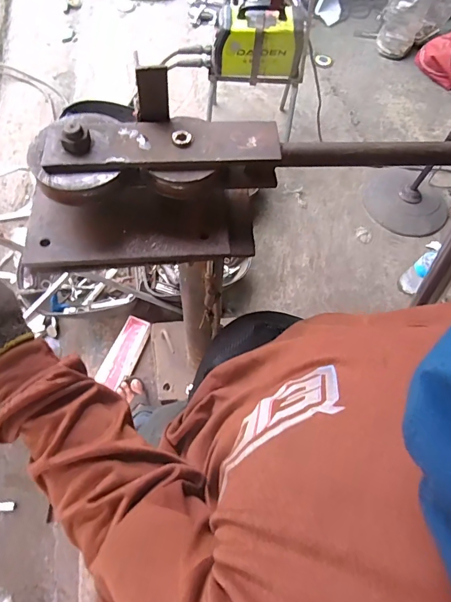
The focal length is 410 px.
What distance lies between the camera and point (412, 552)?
0.449 ft

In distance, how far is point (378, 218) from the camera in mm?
1618

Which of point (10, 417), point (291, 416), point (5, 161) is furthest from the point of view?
point (5, 161)

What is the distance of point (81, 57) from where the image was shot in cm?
205.8

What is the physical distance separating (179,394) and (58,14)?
2.34 metres

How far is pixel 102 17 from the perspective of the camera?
6.821 ft

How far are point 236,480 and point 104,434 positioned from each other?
0.18 meters

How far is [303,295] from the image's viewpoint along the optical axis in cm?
155.2

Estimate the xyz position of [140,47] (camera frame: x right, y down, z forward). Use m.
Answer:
(-0.445, -1.328, 2.017)

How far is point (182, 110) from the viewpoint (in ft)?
6.03

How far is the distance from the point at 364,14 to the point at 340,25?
21.3cm

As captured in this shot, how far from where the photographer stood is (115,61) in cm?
200.9

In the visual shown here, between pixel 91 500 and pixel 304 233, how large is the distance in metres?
1.41

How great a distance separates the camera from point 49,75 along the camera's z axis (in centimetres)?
202.4

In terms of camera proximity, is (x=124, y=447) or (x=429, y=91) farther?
(x=429, y=91)

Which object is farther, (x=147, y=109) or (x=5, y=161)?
(x=5, y=161)

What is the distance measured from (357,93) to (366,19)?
0.65 metres

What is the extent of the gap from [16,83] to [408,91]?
6.509 ft

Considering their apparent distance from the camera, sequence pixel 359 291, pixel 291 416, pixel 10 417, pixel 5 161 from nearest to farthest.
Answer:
1. pixel 291 416
2. pixel 10 417
3. pixel 359 291
4. pixel 5 161

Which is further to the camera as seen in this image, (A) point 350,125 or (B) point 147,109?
(A) point 350,125

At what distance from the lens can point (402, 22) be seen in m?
1.93

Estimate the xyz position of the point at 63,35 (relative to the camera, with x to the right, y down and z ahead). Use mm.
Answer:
(-926, -1518, 2190)

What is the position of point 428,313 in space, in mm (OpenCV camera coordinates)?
(159, 9, 327)
